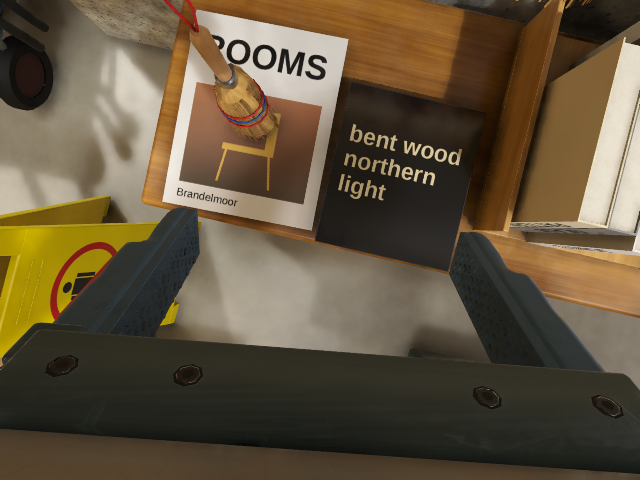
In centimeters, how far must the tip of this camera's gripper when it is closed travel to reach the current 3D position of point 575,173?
37.2

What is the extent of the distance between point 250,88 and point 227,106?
0.03m

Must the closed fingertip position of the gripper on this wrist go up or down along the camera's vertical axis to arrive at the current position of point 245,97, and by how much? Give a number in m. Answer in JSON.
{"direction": "up", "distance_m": 0.161}

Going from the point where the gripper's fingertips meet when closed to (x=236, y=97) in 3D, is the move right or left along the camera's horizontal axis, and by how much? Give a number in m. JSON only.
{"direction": "left", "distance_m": 0.095}

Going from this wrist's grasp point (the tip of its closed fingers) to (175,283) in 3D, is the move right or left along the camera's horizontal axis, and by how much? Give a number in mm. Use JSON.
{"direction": "left", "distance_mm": 51}

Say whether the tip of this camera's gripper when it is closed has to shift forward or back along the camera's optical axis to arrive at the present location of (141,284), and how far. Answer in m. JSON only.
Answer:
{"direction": "back", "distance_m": 0.052}

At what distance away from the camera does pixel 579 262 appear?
2.100 ft

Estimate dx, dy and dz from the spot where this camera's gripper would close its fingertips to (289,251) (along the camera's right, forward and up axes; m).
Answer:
(-0.091, 1.028, -0.032)

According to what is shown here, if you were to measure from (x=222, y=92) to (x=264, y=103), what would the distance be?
87mm

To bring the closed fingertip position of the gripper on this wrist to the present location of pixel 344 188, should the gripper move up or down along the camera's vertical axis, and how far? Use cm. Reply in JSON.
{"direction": "up", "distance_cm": 7.5}

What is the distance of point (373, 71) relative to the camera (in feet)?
2.07

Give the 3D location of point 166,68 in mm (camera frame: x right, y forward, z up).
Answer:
(-435, 1173, 486)

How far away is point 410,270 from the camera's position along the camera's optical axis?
1193mm

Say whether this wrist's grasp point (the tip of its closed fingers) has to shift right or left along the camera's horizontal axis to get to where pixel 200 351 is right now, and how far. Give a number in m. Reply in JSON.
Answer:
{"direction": "left", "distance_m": 0.024}

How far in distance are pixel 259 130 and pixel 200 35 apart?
24.7cm

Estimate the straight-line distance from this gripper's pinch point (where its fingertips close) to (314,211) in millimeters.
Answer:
464

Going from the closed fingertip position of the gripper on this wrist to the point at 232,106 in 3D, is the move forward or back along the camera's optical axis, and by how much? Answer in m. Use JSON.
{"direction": "forward", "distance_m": 0.302}

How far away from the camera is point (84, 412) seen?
0.06m

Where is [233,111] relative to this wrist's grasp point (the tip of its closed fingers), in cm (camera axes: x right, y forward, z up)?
(-10.4, 32.0, 15.1)

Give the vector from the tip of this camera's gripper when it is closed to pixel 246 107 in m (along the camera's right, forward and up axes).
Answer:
(-0.088, 0.315, 0.154)
